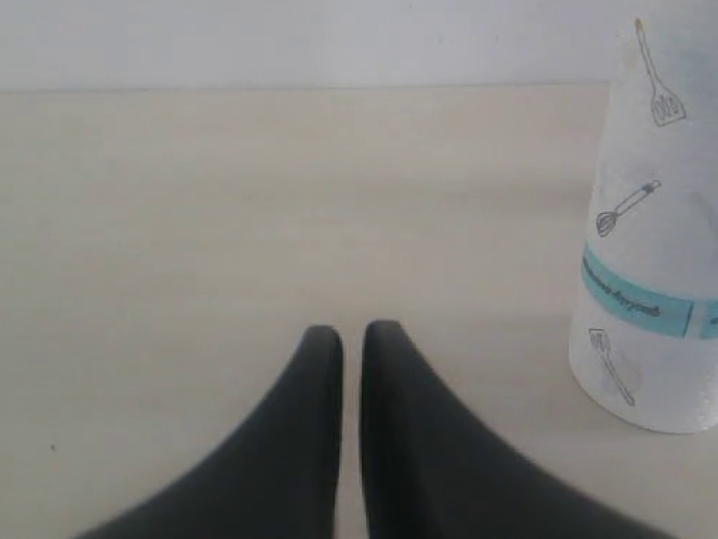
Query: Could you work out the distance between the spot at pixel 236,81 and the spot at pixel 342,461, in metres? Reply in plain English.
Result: Measured point to point, the spot at pixel 236,81 and the spot at pixel 342,461 are 0.46 metres apart.
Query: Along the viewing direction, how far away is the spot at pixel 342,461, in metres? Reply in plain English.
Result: In this image, the depth of the spot at pixel 342,461 is roughly 0.33 metres.
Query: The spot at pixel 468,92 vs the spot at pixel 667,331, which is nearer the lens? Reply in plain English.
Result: Of the spot at pixel 468,92 and the spot at pixel 667,331, the camera is closer to the spot at pixel 667,331.
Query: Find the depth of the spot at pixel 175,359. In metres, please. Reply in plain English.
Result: Seen from the camera, the spot at pixel 175,359 lies at a depth of 0.39 metres.
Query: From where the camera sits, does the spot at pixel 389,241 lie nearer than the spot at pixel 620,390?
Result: No
